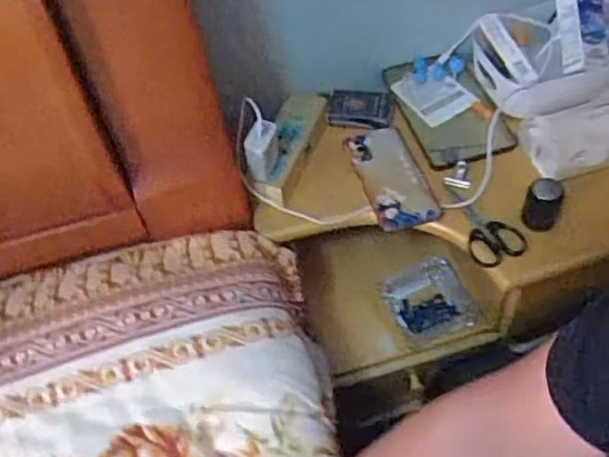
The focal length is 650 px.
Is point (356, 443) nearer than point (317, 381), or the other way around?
point (317, 381)

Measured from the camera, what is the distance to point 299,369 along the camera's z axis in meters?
0.655

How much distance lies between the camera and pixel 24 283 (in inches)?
29.71

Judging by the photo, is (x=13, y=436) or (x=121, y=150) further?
(x=121, y=150)

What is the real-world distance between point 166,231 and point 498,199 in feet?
1.419

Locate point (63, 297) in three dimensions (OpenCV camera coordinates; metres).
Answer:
(-0.262, 0.075, 0.710)

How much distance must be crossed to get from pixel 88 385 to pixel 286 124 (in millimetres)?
408

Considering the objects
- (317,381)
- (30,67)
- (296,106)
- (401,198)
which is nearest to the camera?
(30,67)

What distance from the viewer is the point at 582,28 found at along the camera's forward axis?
83.9 cm

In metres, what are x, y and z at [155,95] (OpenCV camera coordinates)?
(-0.157, -0.140, 0.688)

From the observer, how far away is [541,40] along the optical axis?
902 millimetres

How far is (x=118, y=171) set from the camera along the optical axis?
0.702 meters

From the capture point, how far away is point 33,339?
67.6 centimetres

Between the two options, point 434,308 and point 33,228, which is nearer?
point 33,228

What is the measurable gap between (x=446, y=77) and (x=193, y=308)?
1.644ft

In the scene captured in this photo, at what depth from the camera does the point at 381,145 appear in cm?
85.5

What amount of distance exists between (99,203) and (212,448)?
293 mm

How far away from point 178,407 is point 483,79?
0.583 m

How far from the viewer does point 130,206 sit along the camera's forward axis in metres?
0.738

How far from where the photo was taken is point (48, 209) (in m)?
0.706

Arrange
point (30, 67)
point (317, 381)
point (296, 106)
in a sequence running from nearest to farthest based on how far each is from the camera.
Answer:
point (30, 67) → point (317, 381) → point (296, 106)

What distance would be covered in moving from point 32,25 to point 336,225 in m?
0.402

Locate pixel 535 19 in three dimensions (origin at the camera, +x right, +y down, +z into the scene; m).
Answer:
(0.317, -0.287, 0.895)
